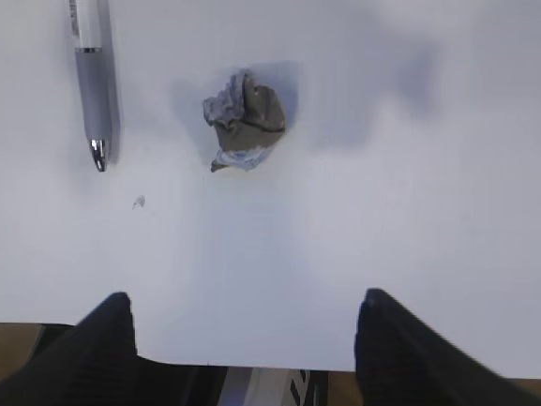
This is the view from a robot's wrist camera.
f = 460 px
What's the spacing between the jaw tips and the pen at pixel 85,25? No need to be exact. about 15 centimetres
